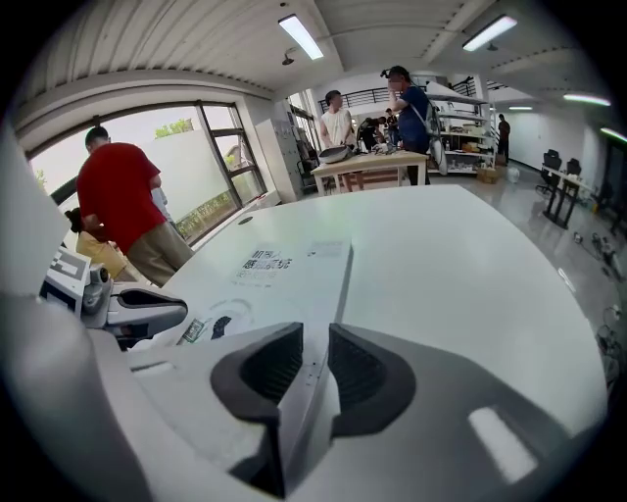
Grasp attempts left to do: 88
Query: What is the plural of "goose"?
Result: The plural of "goose" is "geese".
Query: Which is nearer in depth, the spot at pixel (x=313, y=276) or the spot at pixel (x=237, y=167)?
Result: The spot at pixel (x=313, y=276)
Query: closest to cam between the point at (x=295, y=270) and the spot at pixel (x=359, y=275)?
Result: The spot at pixel (x=359, y=275)
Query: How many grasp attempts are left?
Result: There are 88 grasp attempts left.
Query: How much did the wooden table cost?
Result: Can't tell from the photo.
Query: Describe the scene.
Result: A gripper with dark jaws hangs over a white table in a bright workshop-like room. Several people are around the room, some near a wooden table and others by the large windows. Shelving stands towards the back, and strip lights are on overhead.
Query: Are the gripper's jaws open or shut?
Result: Slightly open.
